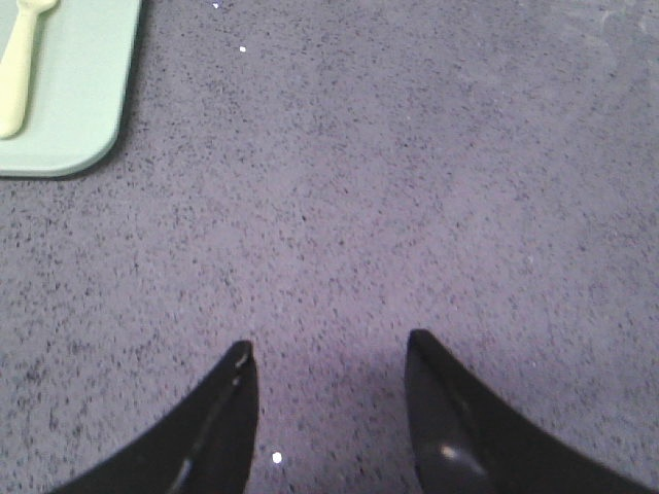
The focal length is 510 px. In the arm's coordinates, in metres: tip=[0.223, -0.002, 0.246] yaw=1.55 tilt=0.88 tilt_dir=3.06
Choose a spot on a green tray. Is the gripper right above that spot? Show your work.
Green tray: pixel (85, 36)
Spot straight below the gripper: (321, 452)
Error right in the picture ≈ -0.155 m
Error up in the picture ≈ 0.260 m
Picture right, in the arm's axes = (cos(yaw), sin(yaw)) = (cos(1.55), sin(1.55)) = (0.021, 1.000)
Picture up, in the arm's axes = (-sin(yaw), cos(yaw)) = (-1.000, 0.021)
Move = error right * picture right + error up * picture up = -0.155 * (0.021, 1.000) + 0.260 * (-1.000, 0.021) = (-0.263, -0.150) m
Target = tip + move = (0.223, -0.002) + (-0.263, -0.150) = (-0.040, -0.152) m
Length of the move = sqrt((-0.263)^2 + (-0.150)^2) = 0.303 m
Lined up (within 0.02 m)? 0.303 >= 0.02, so no
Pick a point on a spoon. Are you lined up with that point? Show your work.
Spoon: pixel (16, 59)
Spot straight below the gripper: (321, 452)
Error right in the picture ≈ -0.192 m
Error up in the picture ≈ 0.234 m
Picture right, in the arm's axes = (cos(yaw), sin(yaw)) = (cos(1.55), sin(1.55)) = (0.021, 1.000)
Picture up, in the arm's axes = (-sin(yaw), cos(yaw)) = (-1.000, 0.021)
Move = error right * picture right + error up * picture up = -0.192 * (0.021, 1.000) + 0.234 * (-1.000, 0.021) = (-0.238, -0.187) m
Target = tip + move = (0.223, -0.002) + (-0.238, -0.187) = (-0.015, -0.189) m
Length of the move = sqrt((-0.238)^2 + (-0.187)^2) = 0.303 m
Lined up (within 0.02 m)? 0.303 >= 0.02, so no
